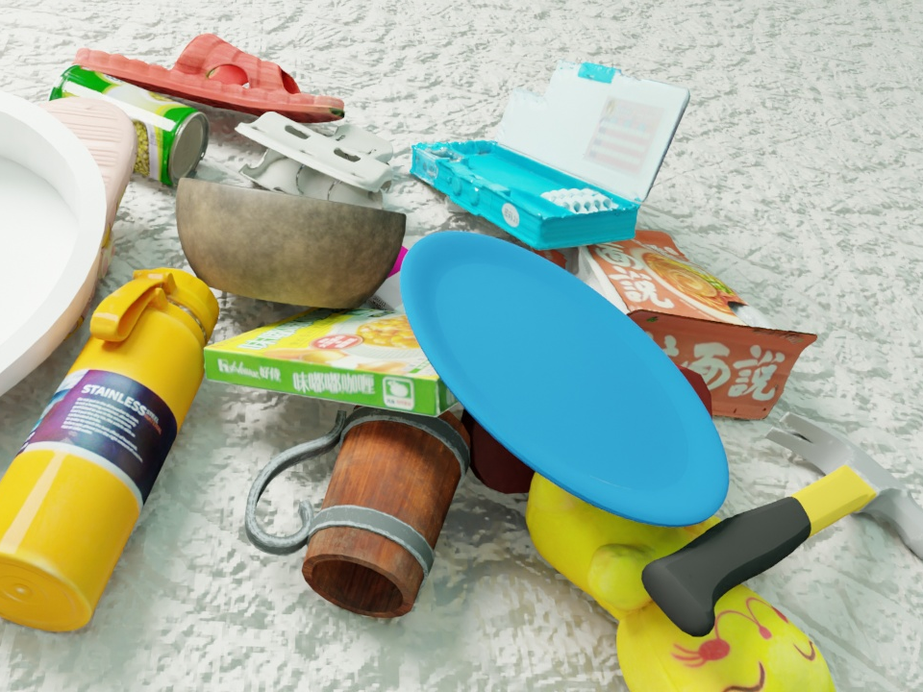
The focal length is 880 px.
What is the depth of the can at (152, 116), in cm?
74.0
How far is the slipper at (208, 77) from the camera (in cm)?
79.3
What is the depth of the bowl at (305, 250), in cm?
62.8
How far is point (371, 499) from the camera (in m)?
0.48
